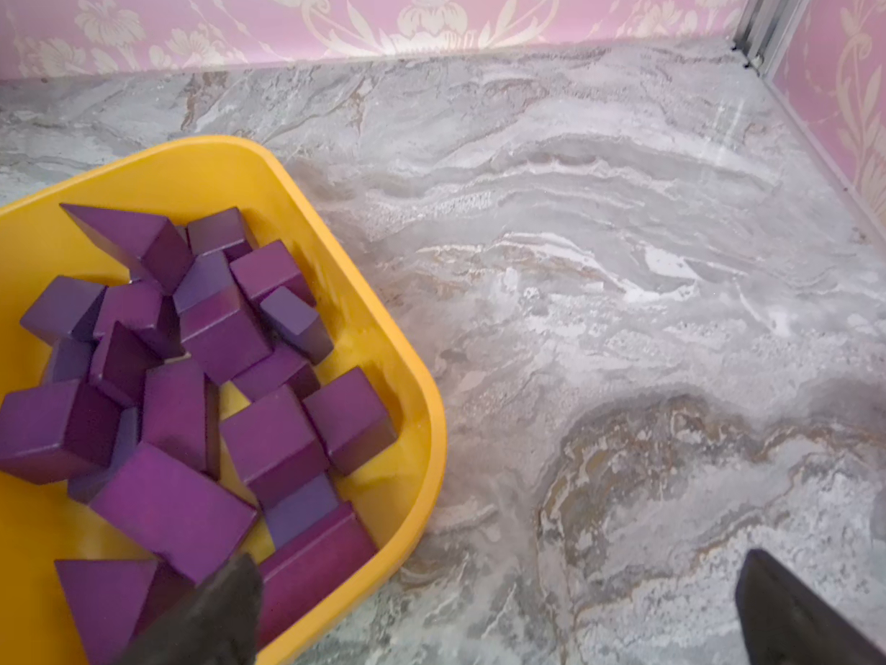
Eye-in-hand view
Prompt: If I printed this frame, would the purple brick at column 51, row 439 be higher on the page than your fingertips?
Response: yes

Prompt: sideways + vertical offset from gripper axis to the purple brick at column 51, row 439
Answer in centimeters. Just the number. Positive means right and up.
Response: [-17.4, -4.2]

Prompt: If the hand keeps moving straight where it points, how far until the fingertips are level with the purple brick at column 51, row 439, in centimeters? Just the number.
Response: 8.4

